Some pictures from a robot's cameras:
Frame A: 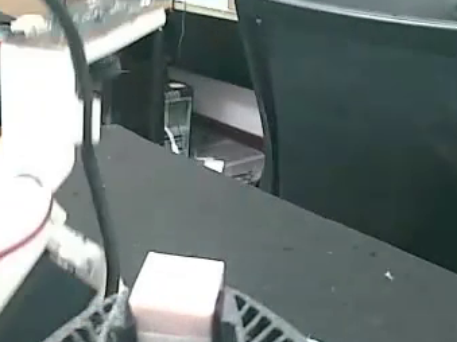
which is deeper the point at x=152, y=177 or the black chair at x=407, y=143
The black chair at x=407, y=143.
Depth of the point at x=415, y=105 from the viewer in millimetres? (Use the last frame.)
688 mm.
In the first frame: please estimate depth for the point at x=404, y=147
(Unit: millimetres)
717 mm.
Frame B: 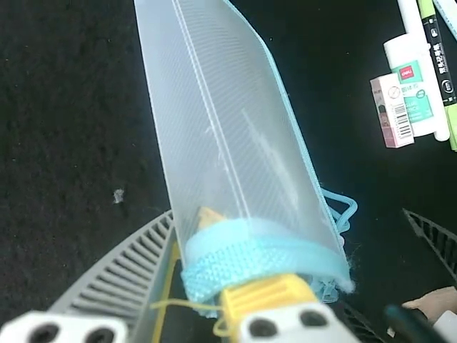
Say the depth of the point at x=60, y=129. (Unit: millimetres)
361 mm.
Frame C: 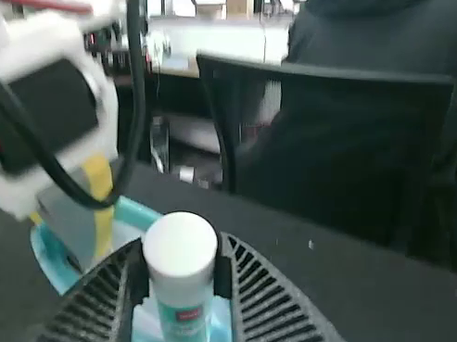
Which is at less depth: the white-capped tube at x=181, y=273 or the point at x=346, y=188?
The white-capped tube at x=181, y=273.
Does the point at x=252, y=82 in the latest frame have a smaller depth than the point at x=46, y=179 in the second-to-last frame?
No.
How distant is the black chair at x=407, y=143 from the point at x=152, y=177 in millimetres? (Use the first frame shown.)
309 mm.
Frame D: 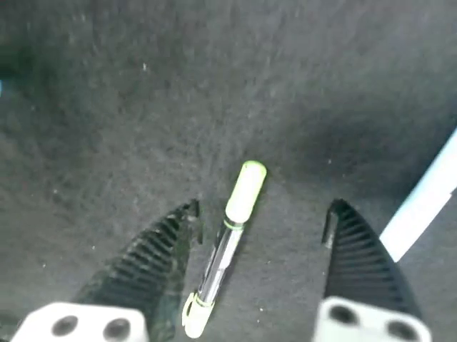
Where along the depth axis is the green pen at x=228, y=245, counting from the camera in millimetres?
147 mm.
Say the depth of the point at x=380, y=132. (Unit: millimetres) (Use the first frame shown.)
727 mm.
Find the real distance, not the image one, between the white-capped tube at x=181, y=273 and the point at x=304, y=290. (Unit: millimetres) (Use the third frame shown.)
285 mm.
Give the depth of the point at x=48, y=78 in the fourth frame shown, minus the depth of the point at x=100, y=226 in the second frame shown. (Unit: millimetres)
-232 mm.
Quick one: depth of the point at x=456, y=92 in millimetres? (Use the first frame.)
656 mm.
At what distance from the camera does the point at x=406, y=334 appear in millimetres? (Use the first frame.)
401 mm.
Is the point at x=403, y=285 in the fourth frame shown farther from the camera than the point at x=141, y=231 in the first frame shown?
No.
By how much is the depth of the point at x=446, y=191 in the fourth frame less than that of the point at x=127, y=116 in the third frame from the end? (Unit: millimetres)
240 mm.
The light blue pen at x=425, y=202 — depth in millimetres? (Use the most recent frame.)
121 mm.
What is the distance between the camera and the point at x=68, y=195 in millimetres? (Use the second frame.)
354 mm.
